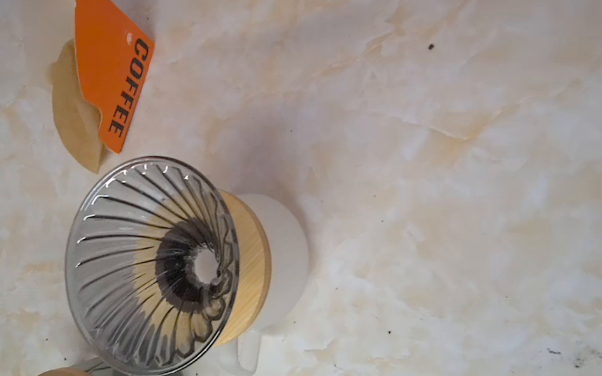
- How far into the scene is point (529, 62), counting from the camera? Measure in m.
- 0.334m.
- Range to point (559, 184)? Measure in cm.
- 31.5cm.
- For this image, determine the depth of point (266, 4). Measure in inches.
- 15.7in.
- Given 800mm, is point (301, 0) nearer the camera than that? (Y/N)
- Y.
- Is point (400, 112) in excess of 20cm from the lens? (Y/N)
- Y.
